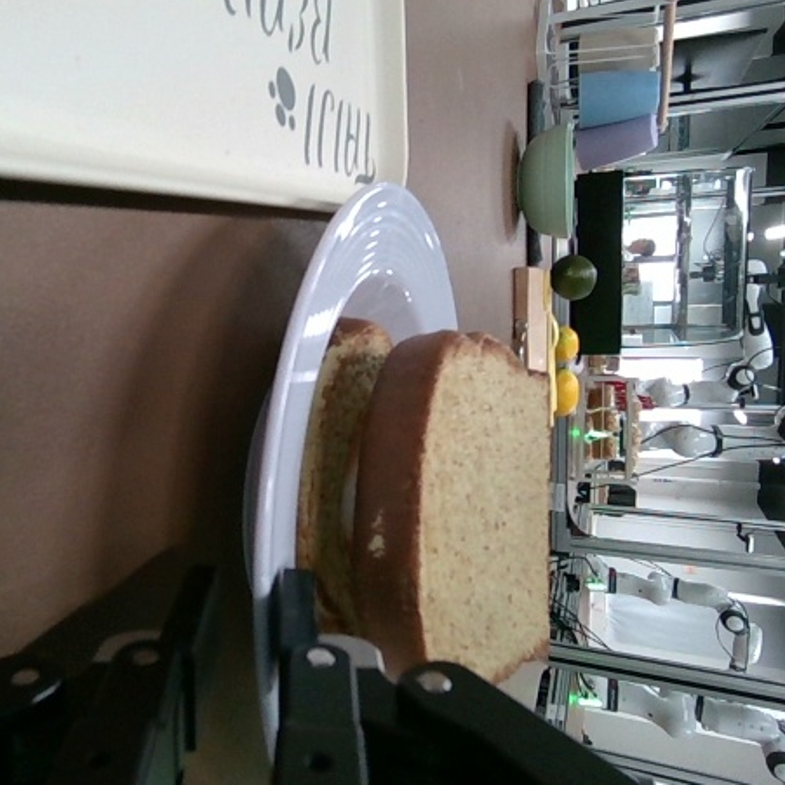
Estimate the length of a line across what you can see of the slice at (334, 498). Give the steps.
Physical size ≈ 9.5 cm
Opposite edges: (320, 617), (357, 318)
Apparent size = sqrt((357 - 320)^2 + (617 - 318)^2) = 301 px
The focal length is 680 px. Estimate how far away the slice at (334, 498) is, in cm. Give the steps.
Depth = focal length * physical size / apparent size = 680 * 9.5 / 301 = 21.5 cm
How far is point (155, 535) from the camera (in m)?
0.164
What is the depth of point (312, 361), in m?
0.168
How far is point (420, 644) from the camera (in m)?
0.168
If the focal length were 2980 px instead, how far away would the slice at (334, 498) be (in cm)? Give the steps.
Depth = focal length * physical size / apparent size = 2980 * 9.5 / 301 = 94.1 cm
